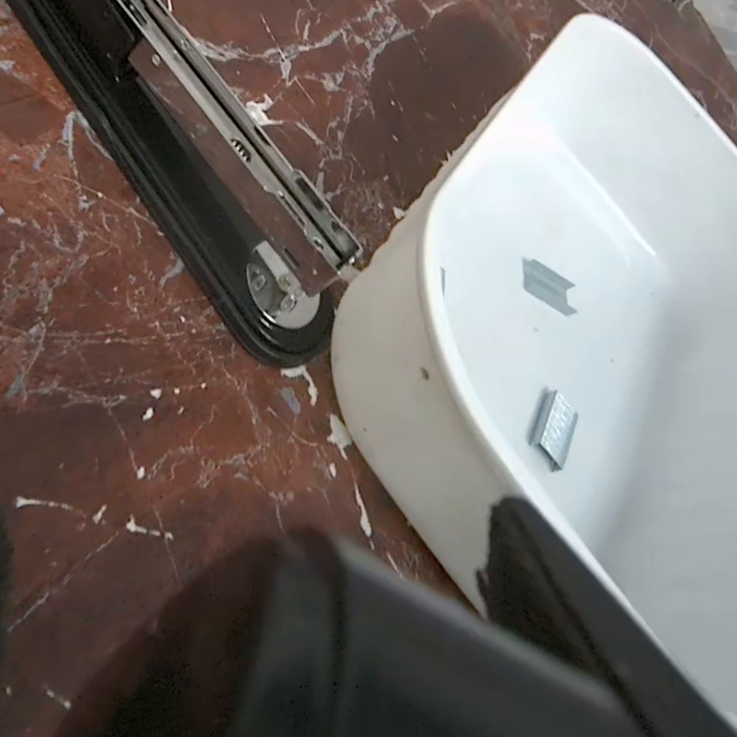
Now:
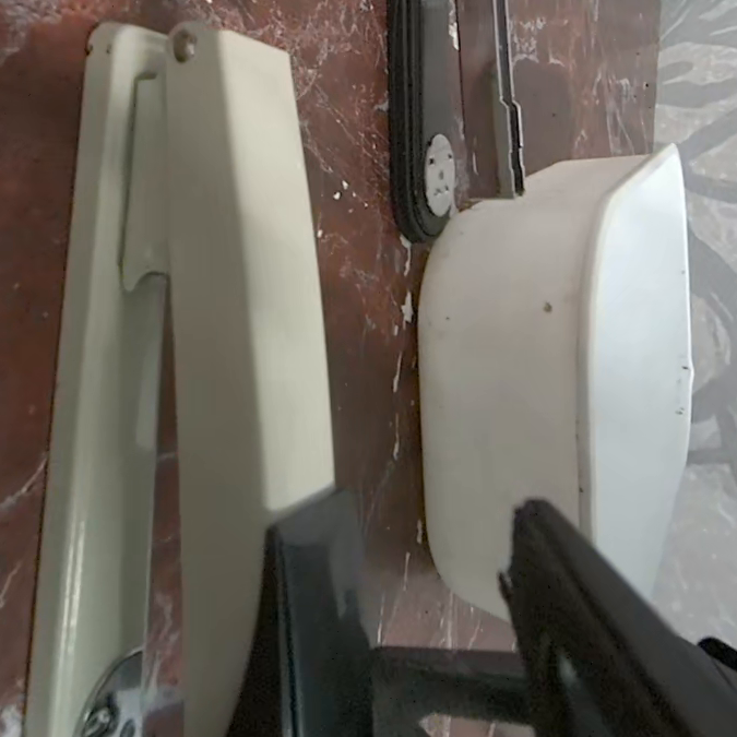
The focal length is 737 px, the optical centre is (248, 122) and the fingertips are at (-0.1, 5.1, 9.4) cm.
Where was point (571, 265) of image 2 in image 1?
[420, 317]
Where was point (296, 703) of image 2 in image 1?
out of view
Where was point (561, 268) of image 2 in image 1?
[417, 323]
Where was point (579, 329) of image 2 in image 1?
[448, 386]
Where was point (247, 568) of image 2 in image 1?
out of view
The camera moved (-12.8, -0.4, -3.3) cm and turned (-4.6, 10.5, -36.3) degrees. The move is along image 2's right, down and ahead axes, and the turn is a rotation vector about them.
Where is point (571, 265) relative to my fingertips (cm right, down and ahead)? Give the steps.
Match in image 1: (420, 317)
Lens distortion: small
Without the rotation = (420, 317) rotated by (4.6, -10.5, 36.3) degrees = (163, 278)
Disparity in x = 163 − 571 = -408 px
Pixels from centre = 163 − 248 = -85 px
Depth = (focal length × move right − pixels from centre × move ahead) / disparity = (737 × (-12.8) − (-85) × (-3.3)) / (-408) = (-9433.6 − 280.5) / (-408) = -9714.1 / (-408) = 23.8 cm
Right of the camera ≈ 10.5 cm
Down from the camera ≈ 4.3 cm
Offset = (right, down, depth) − fingertips = (10.5, 4.3, 23.8) − (-0.1, 5.1, 9.4) = (10.6, -0.8, 14.4) cm
Between the fingers? no
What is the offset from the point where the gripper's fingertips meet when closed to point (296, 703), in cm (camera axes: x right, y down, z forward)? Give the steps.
Match in image 1: out of view, so can't triangulate
Depth ≈ 11.3 cm
Right of the camera ≈ 0.7 cm
Down from the camera ≈ 8.3 cm
Offset = (right, down, depth) − fingertips = (0.7, 8.3, 11.3) − (-0.1, 5.1, 9.4) = (0.8, 3.2, 1.9) cm
Between the fingers? no
